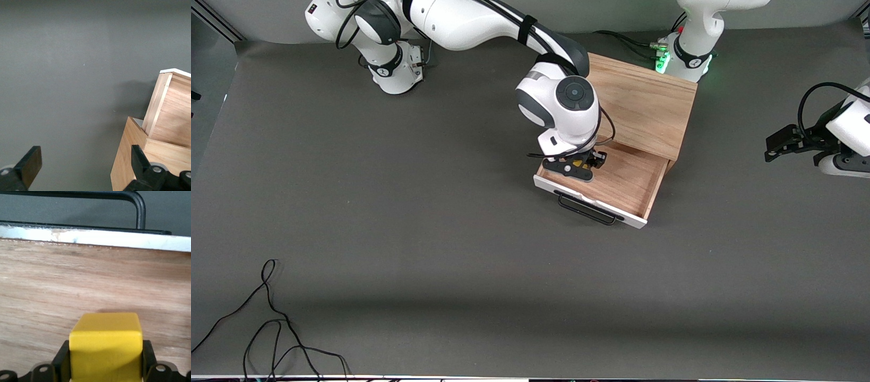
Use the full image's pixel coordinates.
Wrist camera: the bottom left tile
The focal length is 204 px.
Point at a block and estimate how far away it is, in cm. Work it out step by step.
Pixel: (104, 354)
Edges: (70, 356), (141, 356)
Size in the image = 141 - 70 = 71 px
Physical size ~ 4.8 cm
Depth = focal length * physical size / size in the image = 204 * 4.8 / 71 = 13.8 cm
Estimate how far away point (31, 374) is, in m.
0.11
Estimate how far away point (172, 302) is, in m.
0.19
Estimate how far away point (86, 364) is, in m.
0.14
